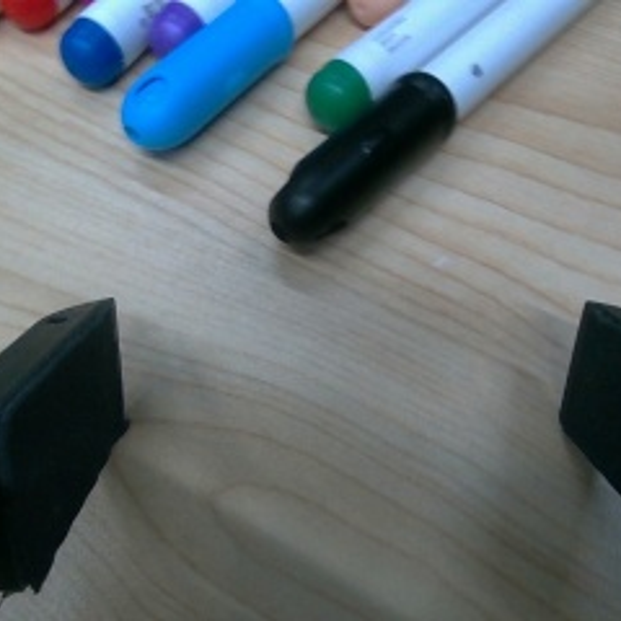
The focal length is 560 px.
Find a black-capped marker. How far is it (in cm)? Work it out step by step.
Location: (360, 161)
Opposite edges: (401, 79), (447, 132)
Size in the image = √((447 − 401)² + (132 − 79)²) = 70 px
Actual size ≈ 1.5 cm
Distance from the camera = focal length × actual size / size in the image = 560 × 1.5 / 70 = 12.0 cm
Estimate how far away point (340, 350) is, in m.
0.108
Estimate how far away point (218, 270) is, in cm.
11.6
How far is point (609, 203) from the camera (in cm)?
12.3
